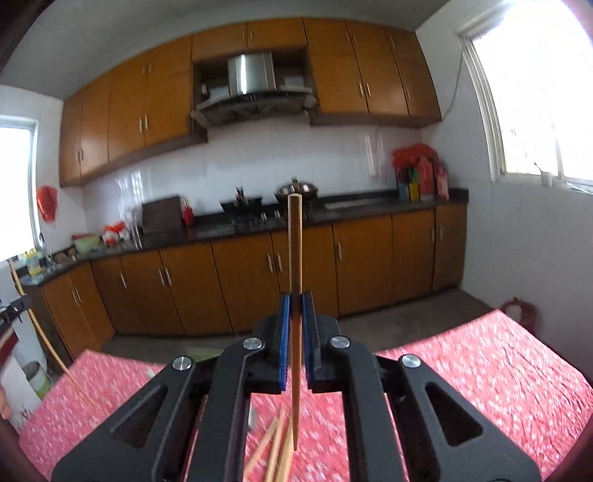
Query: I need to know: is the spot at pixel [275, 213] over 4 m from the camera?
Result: No.
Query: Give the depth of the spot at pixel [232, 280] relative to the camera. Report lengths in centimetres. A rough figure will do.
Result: 139 cm.
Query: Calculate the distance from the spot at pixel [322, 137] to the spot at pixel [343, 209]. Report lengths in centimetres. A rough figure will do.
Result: 69 cm.
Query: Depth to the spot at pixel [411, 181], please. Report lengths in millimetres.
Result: 1759 mm.
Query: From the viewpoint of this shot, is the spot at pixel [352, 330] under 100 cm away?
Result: No.
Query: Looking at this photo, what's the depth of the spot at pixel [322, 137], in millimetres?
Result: 1787 mm.
